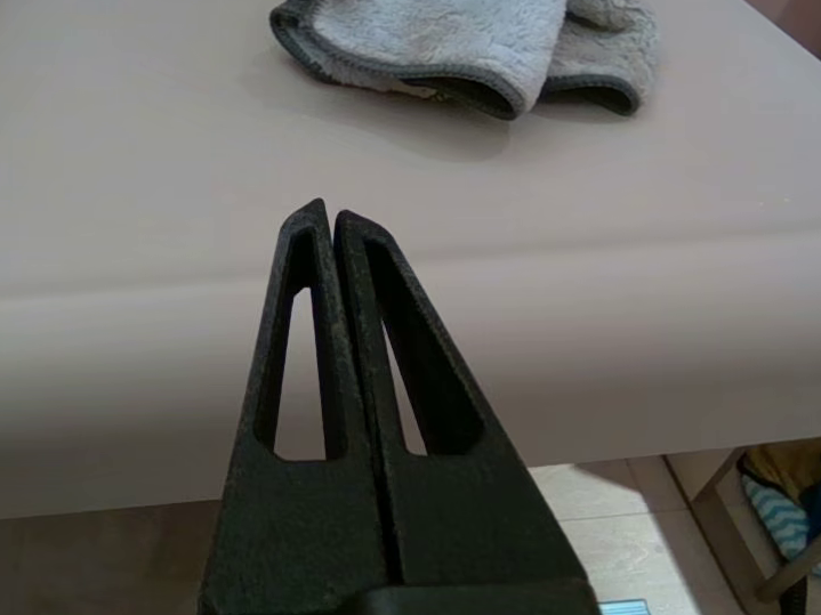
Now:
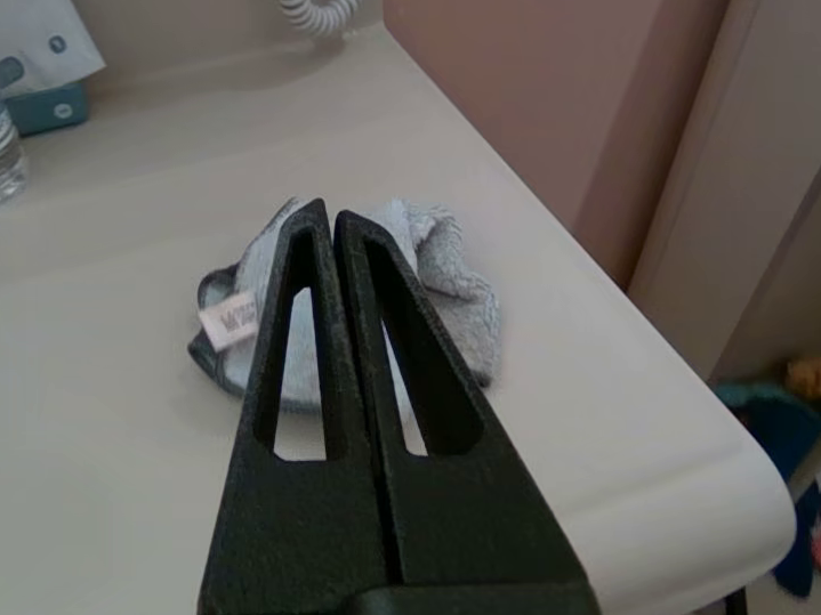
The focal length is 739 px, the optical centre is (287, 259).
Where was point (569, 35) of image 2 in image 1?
out of view
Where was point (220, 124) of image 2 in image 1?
out of view
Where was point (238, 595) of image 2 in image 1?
on the gripper
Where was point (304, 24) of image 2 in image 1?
out of view
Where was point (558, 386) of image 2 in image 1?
[726, 129]
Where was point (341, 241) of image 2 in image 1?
on the gripper
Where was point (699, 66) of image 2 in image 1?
out of view
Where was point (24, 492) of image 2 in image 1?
[53, 130]
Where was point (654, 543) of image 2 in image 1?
out of view
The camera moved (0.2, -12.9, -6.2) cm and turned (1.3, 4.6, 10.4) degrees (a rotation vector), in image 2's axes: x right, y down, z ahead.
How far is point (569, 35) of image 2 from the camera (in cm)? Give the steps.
Match in image 1: out of view, so can't triangulate
Depth by eye ≈ 67.7 cm
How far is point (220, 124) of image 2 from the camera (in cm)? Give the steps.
Match in image 1: out of view, so can't triangulate
Depth by eye ≈ 52.9 cm
